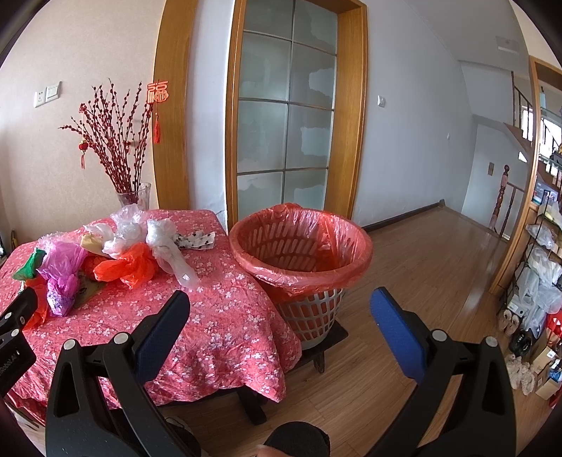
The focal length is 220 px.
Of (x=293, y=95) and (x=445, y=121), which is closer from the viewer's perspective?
(x=293, y=95)

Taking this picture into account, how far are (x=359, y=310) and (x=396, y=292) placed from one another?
0.349 metres

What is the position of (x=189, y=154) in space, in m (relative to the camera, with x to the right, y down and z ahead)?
(-0.433, -0.351, 0.926)

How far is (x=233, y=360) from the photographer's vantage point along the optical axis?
0.249 meters

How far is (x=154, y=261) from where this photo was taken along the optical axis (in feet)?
0.942

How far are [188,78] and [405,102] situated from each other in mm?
1878

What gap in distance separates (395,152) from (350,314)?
4.959 ft

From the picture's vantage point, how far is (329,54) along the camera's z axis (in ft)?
4.244

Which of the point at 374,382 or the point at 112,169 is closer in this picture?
the point at 112,169

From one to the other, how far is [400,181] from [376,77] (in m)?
1.097

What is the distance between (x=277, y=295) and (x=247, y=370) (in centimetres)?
12.8

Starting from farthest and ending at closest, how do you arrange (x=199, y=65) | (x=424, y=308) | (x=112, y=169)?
(x=424, y=308) > (x=199, y=65) > (x=112, y=169)

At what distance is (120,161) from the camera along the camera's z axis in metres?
0.544

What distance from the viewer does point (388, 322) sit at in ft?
0.291

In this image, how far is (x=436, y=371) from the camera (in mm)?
46

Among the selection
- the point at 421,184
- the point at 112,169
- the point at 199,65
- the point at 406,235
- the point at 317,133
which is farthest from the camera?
the point at 421,184

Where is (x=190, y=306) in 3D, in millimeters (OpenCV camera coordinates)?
(-121, 104, 261)

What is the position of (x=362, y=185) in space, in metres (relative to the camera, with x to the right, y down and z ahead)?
(0.670, -0.353, 1.678)

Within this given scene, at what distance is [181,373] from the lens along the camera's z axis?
0.202m

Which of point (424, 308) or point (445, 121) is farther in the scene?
point (445, 121)

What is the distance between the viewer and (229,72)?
822mm

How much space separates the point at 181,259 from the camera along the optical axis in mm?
318

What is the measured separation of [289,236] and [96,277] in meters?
0.447
